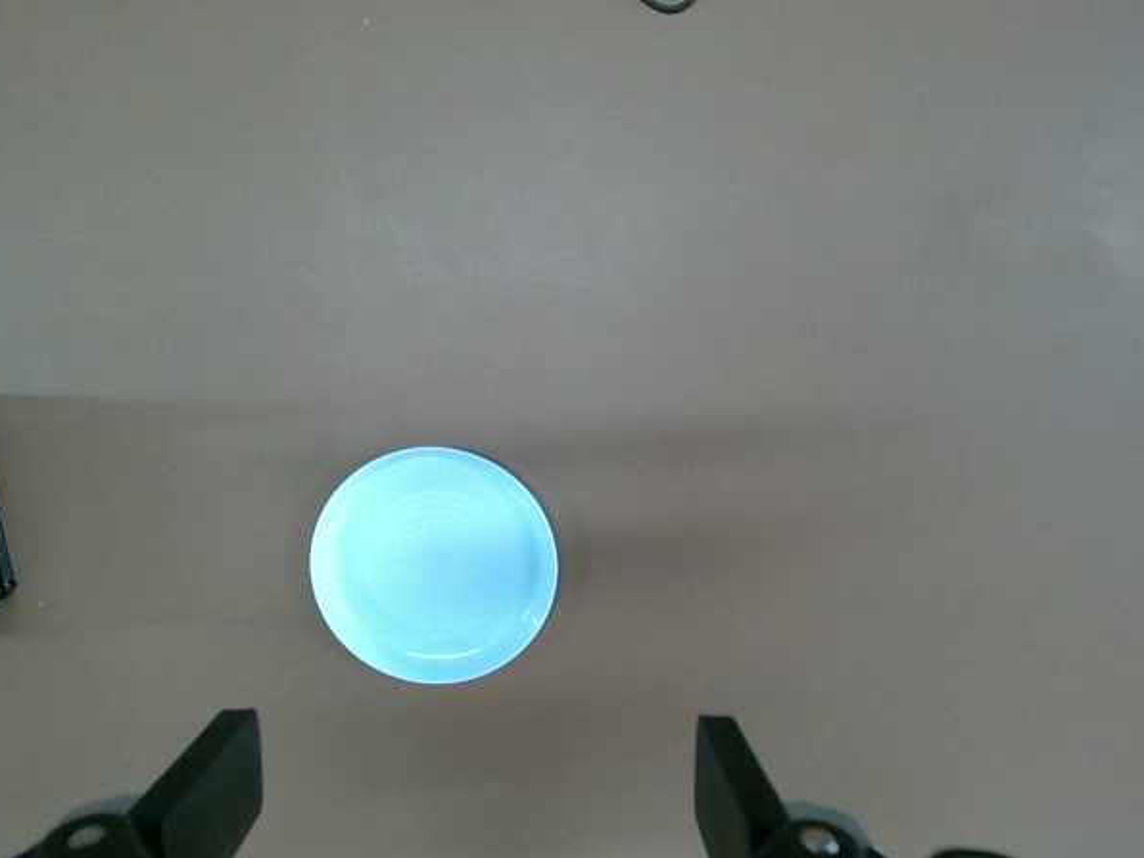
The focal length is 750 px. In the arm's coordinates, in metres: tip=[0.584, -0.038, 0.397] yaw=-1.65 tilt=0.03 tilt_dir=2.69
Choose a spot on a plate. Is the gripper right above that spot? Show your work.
Plate: at (434, 561)
Going straight down, the gripper lands at: (521, 464)
Gap right in the picture: about -0.068 m
Gap up in the picture: about -0.075 m
Picture right, in the arm's axes = (cos(yaw), sin(yaw)) = (cos(-1.65), sin(-1.65)) = (-0.079, -0.997)
Picture up, in the arm's axes = (-sin(yaw), cos(yaw)) = (0.997, -0.079)
Move = gap right * picture right + gap up * picture up = -0.068 * (-0.079, -0.997) + (-0.075) * (0.997, -0.079) = (-0.069, 0.074) m
New position = tip + move = (0.584, -0.038) + (-0.069, 0.074) = (0.515, 0.036) m
Length of the move = sqrt((-0.069)^2 + 0.074^2) = 0.101 m
Lined up (within 0.02 m)? 0.101 >= 0.02, so no
